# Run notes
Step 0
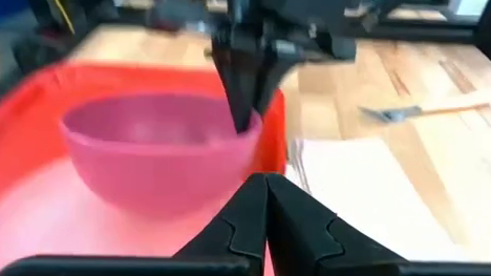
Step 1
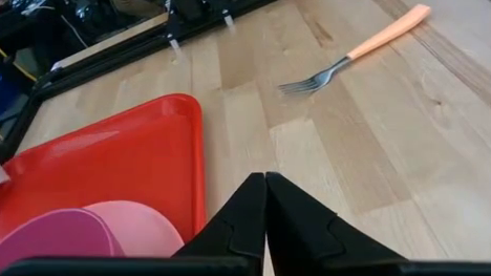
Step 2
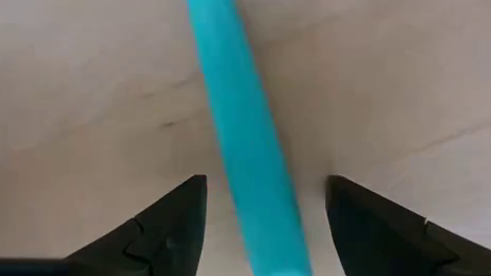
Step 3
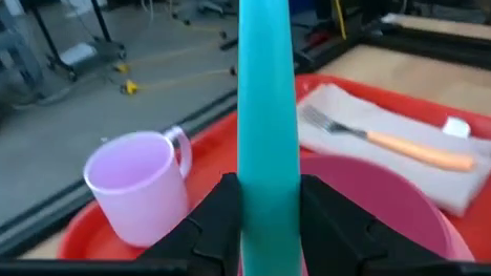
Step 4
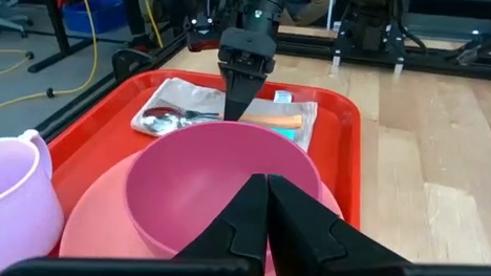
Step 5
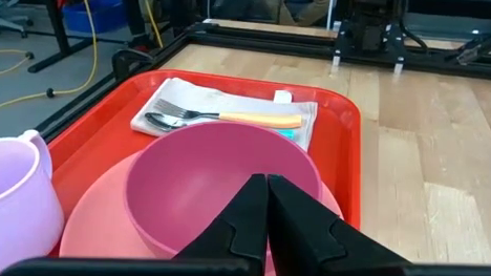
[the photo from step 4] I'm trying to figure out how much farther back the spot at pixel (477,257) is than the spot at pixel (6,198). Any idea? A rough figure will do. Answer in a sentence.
The extra depth of the spot at pixel (477,257) over the spot at pixel (6,198) is 8 cm.
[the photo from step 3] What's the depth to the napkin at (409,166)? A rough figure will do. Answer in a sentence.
The picture puts the napkin at (409,166) at a depth of 38 cm.
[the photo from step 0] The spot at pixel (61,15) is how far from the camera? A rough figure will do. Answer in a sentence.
From the look of it, the spot at pixel (61,15) is 238 cm from the camera.
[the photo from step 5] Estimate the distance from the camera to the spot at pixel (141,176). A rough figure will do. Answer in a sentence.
The picture puts the spot at pixel (141,176) at a depth of 28 cm.
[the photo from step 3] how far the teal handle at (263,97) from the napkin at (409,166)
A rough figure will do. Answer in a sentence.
The napkin at (409,166) lies at a distance from the teal handle at (263,97) of about 33 cm.
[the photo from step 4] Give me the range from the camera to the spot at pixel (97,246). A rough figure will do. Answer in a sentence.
The distance between the camera and the spot at pixel (97,246) comes out to 29 cm.
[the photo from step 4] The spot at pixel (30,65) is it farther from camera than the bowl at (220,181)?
yes
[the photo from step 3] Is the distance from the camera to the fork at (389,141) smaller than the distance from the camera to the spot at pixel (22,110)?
yes
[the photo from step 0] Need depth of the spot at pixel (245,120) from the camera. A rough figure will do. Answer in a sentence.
Seen from the camera, the spot at pixel (245,120) lies at a depth of 29 cm.
